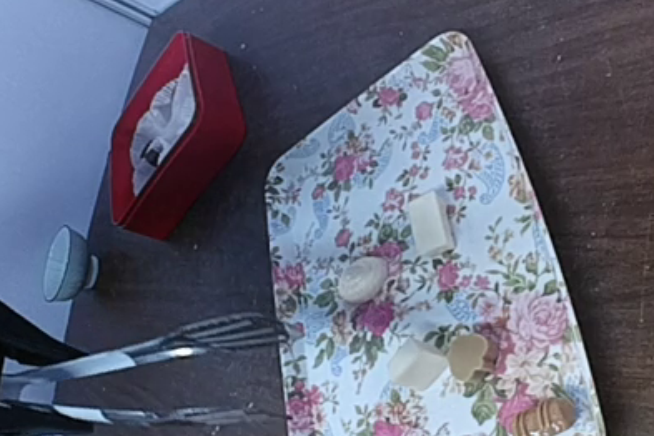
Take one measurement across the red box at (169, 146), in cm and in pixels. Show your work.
True size ≈ 22.1 cm
Edge pixels: (118, 223), (227, 60)
Size in the image = √((227 − 118)² + (223 − 60)²) = 196 px
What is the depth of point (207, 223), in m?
0.57
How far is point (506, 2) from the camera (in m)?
0.35
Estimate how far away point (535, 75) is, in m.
0.32
